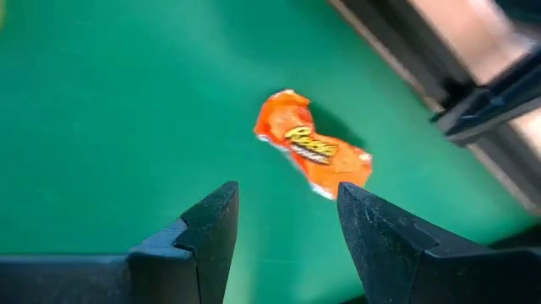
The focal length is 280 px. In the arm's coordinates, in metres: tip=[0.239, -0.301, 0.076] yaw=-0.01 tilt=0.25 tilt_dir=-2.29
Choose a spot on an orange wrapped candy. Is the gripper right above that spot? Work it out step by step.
Orange wrapped candy: at (312, 152)
Where the gripper would land: (302, 137)
Error right in the image ~ 0.006 m
Error up in the image ~ -0.008 m
Image right, in the arm's axes = (cos(yaw), sin(yaw)) = (cos(-0.01), sin(-0.01)) = (1.000, -0.010)
Image up, in the arm's axes = (-sin(yaw), cos(yaw)) = (0.010, 1.000)
Move = error right * image right + error up * image up = 0.006 * (1.000, -0.010) + (-0.008) * (0.010, 1.000) = (0.006, -0.008) m
Goal = tip + move = (0.239, -0.301) + (0.006, -0.008) = (0.245, -0.309) m
Distance to move = sqrt(0.006**2 + (-0.008)**2) = 0.010 m
Lined up (within 0.02 m)? 0.010 < 0.02, so yes
